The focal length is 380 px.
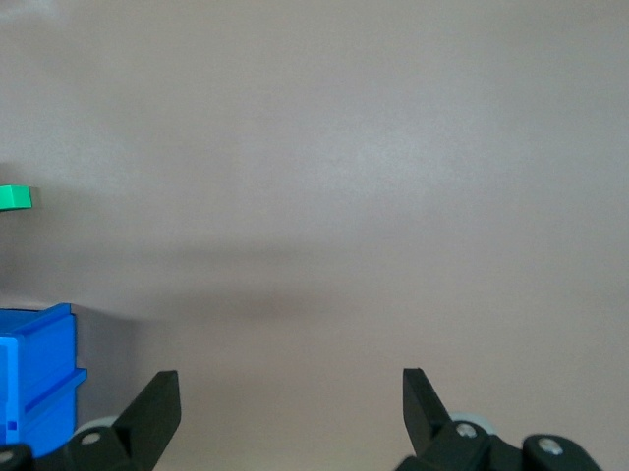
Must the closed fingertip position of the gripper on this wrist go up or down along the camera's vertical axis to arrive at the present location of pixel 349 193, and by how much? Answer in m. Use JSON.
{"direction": "up", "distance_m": 0.129}

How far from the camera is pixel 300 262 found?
62.6cm

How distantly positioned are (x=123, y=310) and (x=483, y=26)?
739 mm

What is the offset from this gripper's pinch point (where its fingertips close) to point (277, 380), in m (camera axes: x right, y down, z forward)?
(-0.057, 0.186, 0.486)

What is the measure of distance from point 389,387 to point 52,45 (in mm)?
781

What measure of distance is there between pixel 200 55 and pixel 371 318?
1.652 feet

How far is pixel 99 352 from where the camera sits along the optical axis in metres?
0.654

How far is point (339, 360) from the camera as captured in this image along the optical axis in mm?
643

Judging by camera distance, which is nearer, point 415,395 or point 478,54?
point 415,395

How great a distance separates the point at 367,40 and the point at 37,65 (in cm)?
52.3

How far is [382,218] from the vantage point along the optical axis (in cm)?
61.4

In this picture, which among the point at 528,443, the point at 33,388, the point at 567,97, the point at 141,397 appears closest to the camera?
the point at 528,443

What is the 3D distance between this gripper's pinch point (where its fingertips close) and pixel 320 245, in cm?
46.0

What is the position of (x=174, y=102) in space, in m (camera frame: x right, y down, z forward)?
(-0.227, -0.214, 0.602)

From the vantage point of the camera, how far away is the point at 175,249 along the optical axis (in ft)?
2.065

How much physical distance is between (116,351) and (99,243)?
0.621ft

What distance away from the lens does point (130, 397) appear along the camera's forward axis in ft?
2.168

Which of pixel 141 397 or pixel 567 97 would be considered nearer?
pixel 141 397

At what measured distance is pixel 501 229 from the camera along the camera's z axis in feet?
2.002

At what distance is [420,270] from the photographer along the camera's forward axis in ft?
2.040

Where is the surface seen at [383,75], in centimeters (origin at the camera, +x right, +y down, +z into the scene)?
(10.4, -25.2, 58.8)

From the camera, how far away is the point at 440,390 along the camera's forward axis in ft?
2.112

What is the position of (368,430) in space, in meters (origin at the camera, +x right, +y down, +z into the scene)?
(0.088, 0.336, 0.656)

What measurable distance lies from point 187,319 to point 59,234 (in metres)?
0.257

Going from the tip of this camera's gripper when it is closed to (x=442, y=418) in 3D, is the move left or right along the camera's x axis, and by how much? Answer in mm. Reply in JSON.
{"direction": "right", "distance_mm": 49}

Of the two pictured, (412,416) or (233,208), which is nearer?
(412,416)

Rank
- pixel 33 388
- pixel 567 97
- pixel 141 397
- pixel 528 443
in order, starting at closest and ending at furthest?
pixel 528 443 → pixel 141 397 → pixel 33 388 → pixel 567 97
